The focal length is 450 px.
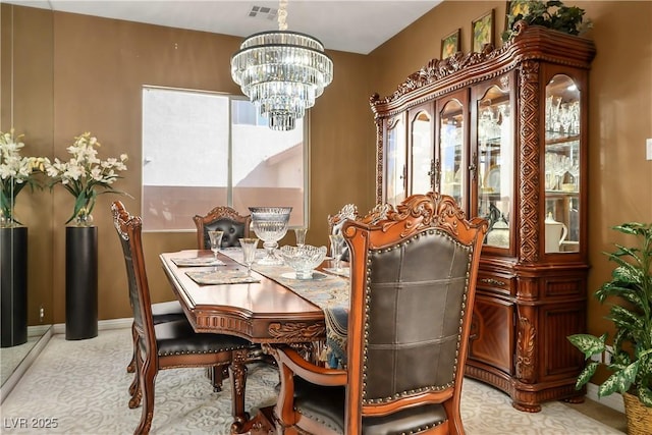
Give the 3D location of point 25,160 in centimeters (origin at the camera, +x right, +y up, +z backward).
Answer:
(-238, 45, -355)

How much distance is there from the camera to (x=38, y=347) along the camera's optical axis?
3.47 m

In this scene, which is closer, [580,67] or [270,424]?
[270,424]

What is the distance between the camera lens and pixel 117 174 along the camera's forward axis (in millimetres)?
4176

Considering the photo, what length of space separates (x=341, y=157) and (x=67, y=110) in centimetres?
273

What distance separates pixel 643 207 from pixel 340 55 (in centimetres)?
350

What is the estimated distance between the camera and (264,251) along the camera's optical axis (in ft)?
11.6

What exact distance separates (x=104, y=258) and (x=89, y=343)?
826 mm

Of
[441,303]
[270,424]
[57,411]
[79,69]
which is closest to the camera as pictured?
[441,303]

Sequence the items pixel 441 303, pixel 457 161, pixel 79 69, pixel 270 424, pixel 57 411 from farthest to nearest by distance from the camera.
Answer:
pixel 79 69 > pixel 457 161 > pixel 57 411 > pixel 270 424 > pixel 441 303

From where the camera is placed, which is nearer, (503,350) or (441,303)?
(441,303)

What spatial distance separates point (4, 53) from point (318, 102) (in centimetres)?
286

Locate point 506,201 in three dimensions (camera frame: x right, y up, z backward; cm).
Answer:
(112, 10, -278)

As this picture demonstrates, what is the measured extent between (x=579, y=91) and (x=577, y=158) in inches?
16.0

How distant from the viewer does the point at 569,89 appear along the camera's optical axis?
269 cm

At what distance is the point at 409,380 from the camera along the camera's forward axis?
138cm

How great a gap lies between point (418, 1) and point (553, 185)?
2.14 m

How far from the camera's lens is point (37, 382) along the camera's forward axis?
287 centimetres

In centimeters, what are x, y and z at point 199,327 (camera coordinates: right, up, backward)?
(-45, -39, -159)

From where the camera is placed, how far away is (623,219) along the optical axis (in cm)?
250

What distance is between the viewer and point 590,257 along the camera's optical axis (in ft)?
8.80

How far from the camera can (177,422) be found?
7.68 ft
